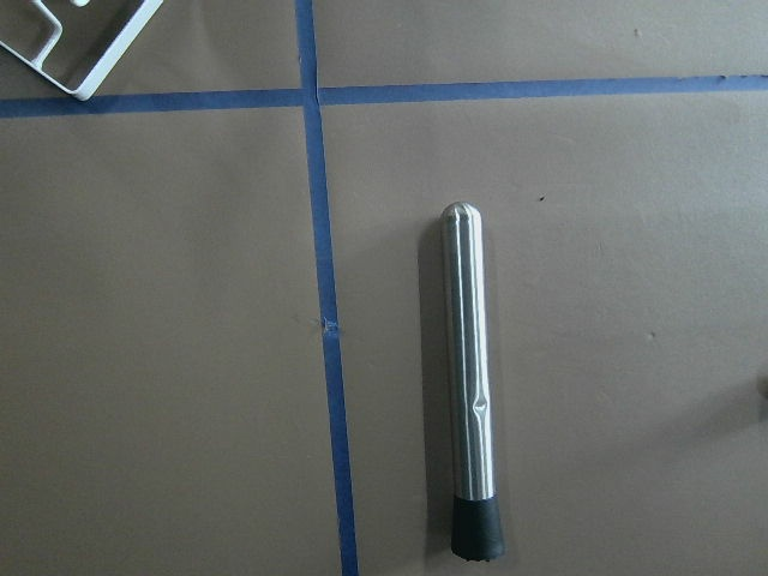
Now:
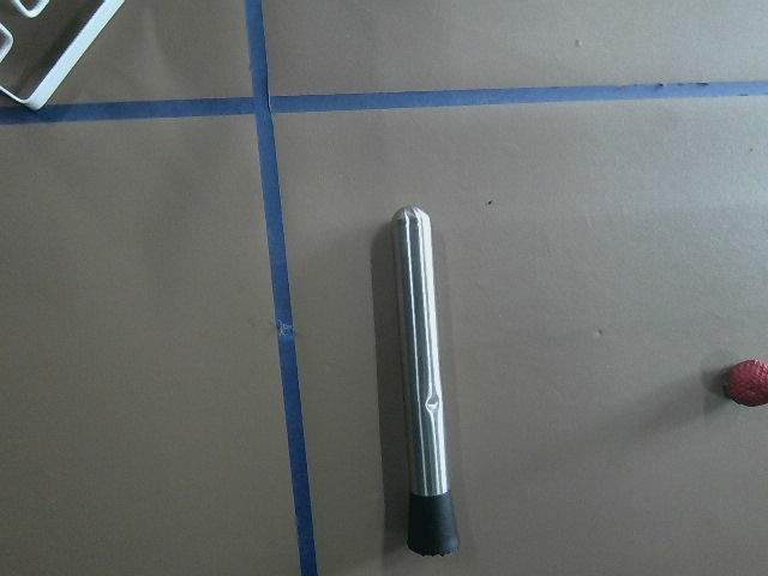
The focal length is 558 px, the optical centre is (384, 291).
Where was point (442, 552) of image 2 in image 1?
[487, 558]
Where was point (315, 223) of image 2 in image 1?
[361, 219]
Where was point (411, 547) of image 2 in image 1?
[454, 552]
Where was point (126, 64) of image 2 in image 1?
[174, 54]
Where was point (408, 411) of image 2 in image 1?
[454, 412]
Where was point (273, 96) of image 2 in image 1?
[321, 87]
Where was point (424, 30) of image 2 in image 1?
[477, 19]
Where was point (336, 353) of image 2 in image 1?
[381, 352]
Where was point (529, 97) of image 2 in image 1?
[585, 90]
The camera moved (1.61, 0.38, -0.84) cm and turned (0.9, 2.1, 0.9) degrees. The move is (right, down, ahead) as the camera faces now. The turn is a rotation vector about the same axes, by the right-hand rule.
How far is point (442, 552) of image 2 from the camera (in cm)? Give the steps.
Same point in image 1: (487, 558)
Lens distortion: small
Corrected for the turn = (487, 558) rotated by (-0.9, -2.1, -0.9) degrees = (471, 566)
Disparity in x = 471 - 442 = 29 px
Pixels from centre = 471 - 384 = 87 px
Depth = (focal length · move right - pixels from centre · move ahead) / disparity = (558 · 1.61 - 87 · (-0.84)) / 29 = (898.38 - (-73.08)) / 29 = 971.46 / 29 = 33.5 cm
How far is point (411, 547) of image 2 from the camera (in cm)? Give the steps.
Same point in image 1: (454, 552)
Lens distortion: small
Corrected for the turn = (454, 552) rotated by (-0.9, -2.1, -0.9) degrees = (438, 561)
Disparity in x = 438 - 411 = 27 px
Pixels from centre = 438 - 384 = 54 px
Depth = (focal length · move right - pixels from centre · move ahead) / disparity = (558 · 1.61 - 54 · (-0.84)) / 27 = (898.38 - (-45.36)) / 27 = 943.74 / 27 = 35.0 cm
